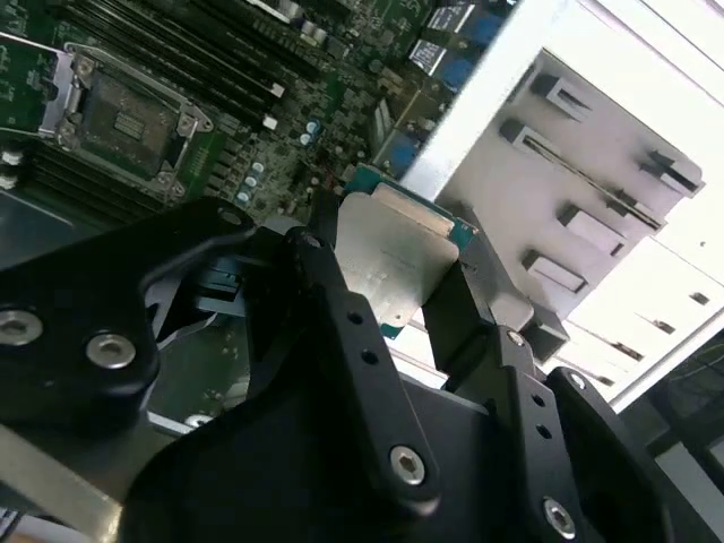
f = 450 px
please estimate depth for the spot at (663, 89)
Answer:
About 32.3 cm.
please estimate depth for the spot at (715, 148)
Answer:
About 34.5 cm.
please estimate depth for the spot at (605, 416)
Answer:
About 10.1 cm.
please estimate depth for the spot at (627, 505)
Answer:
About 8.6 cm.
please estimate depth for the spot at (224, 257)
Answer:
About 10.0 cm.
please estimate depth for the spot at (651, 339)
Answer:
About 43.7 cm.
